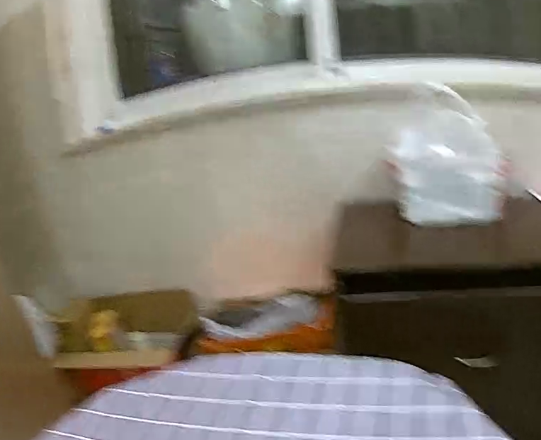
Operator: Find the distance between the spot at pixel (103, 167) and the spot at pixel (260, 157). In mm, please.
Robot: 503
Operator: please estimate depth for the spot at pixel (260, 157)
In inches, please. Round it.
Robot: 47
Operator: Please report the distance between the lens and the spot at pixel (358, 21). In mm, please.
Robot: 1109
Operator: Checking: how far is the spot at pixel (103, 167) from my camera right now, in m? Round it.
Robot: 1.29
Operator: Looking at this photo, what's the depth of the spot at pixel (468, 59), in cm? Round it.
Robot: 107
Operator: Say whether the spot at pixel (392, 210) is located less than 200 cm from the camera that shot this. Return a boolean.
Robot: true
